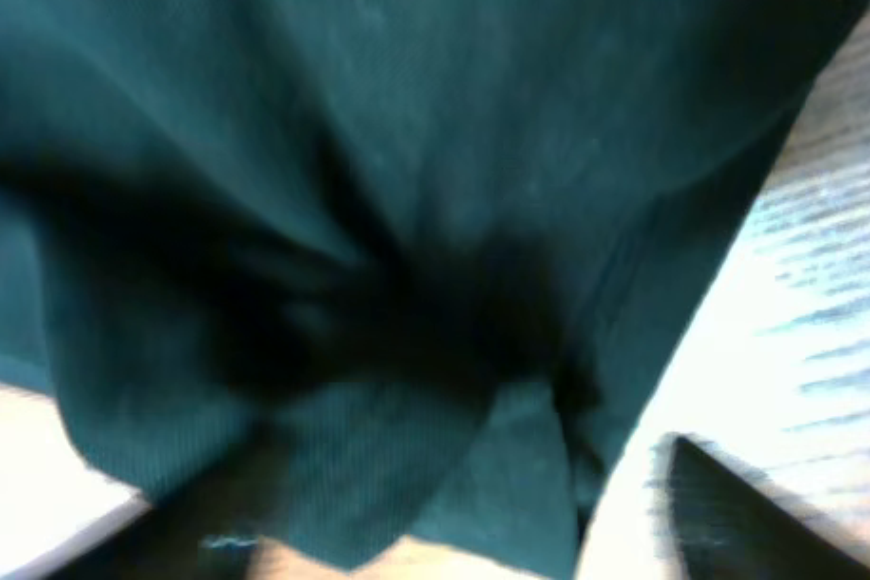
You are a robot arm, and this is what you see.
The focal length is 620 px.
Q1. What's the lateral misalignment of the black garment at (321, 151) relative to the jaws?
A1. 29 mm left.

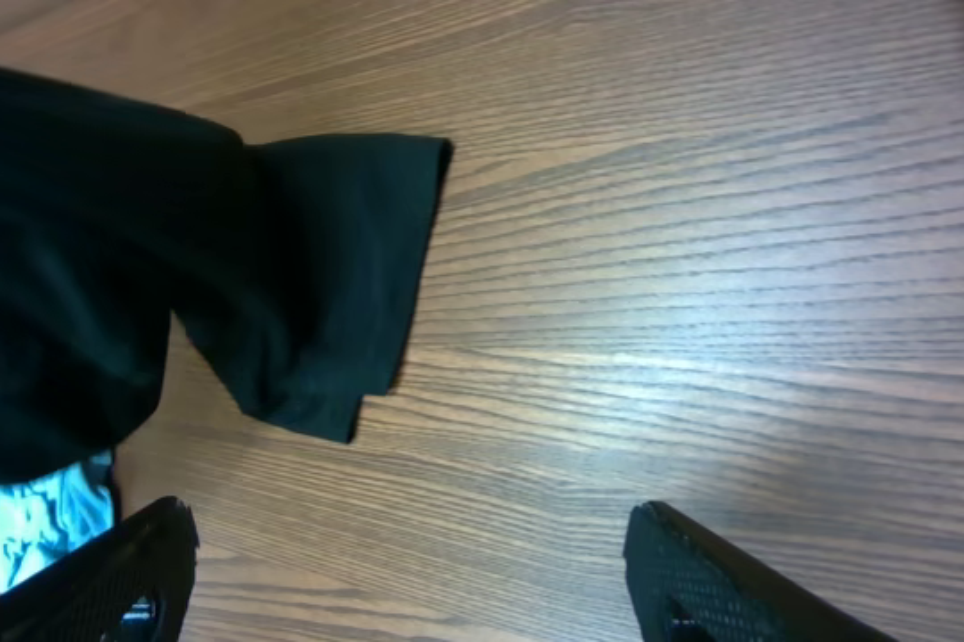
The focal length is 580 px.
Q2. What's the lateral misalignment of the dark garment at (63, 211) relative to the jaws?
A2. 170 mm left.

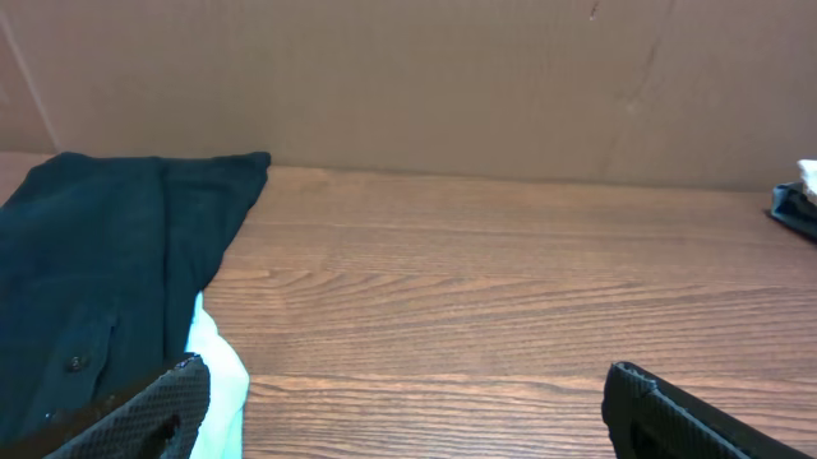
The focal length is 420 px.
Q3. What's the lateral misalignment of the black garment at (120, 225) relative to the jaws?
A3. 278 mm left.

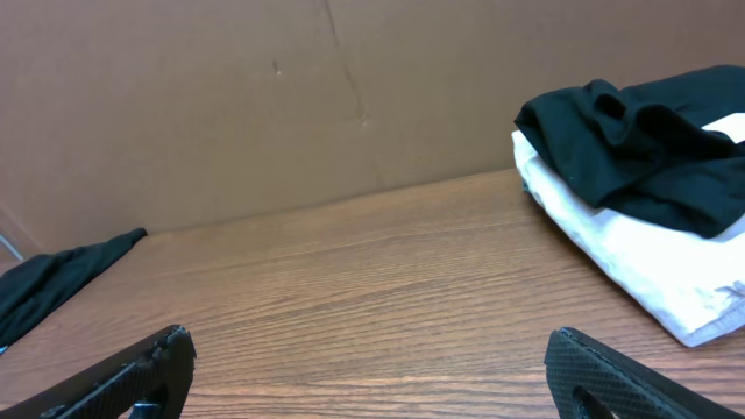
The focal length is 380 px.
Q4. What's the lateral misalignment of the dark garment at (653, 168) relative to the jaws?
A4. 219 mm right.

